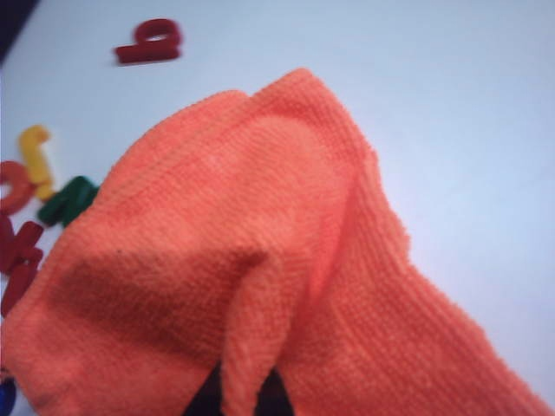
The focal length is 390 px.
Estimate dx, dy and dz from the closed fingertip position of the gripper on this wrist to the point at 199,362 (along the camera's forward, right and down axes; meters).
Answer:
(0.011, -0.014, 0.003)

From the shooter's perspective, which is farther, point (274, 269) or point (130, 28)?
point (130, 28)

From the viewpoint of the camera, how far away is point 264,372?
0.087 meters

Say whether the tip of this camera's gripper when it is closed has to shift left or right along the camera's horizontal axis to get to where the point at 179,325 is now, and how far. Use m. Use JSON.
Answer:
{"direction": "left", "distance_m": 0.020}

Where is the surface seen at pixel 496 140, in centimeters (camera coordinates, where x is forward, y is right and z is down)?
(15.3, 8.2, -2.6)

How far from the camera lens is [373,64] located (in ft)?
0.576

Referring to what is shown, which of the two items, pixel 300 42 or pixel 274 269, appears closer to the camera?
pixel 274 269

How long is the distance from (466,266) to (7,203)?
175 millimetres

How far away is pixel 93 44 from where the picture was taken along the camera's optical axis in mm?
199

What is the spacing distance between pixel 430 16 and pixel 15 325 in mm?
203

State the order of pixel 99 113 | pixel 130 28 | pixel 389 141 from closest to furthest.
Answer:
pixel 389 141 < pixel 99 113 < pixel 130 28

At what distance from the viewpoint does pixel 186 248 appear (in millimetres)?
110

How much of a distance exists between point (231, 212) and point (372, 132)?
75 mm

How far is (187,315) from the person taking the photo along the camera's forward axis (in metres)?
0.109

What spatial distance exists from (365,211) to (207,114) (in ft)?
0.210

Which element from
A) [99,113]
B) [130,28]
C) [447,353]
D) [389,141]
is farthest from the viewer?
[130,28]

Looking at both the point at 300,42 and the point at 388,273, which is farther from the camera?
the point at 300,42

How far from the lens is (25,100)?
18.6 centimetres

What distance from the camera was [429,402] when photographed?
0.329 ft

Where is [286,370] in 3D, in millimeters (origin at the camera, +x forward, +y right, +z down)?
(107, 0, 44)

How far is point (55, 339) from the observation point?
113 mm

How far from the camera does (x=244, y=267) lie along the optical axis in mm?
109

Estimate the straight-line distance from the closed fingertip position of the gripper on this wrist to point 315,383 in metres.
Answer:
0.023

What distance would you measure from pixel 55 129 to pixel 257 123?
0.103 m

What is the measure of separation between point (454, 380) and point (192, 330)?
0.229 feet

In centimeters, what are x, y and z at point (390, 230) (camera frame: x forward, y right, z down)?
(11.5, 3.1, 0.6)
